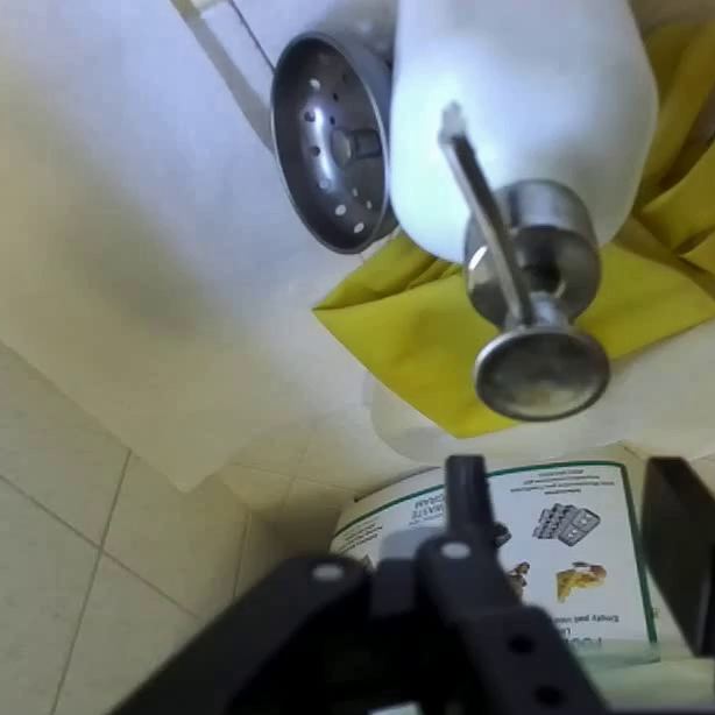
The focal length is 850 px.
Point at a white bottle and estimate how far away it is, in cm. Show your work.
Position in the image: (537, 62)
Edge pixels: (390, 131), (652, 131)
Apparent span = 652 - 390 = 262 px
True span ≈ 6.9 cm
Distance = focal length × true span / apparent span = 850 × 6.9 / 262 = 22.4 cm
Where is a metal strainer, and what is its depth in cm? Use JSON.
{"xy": [331, 79], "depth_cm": 32.9}
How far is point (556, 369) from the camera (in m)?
0.18
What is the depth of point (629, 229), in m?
0.33
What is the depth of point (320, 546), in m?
0.60
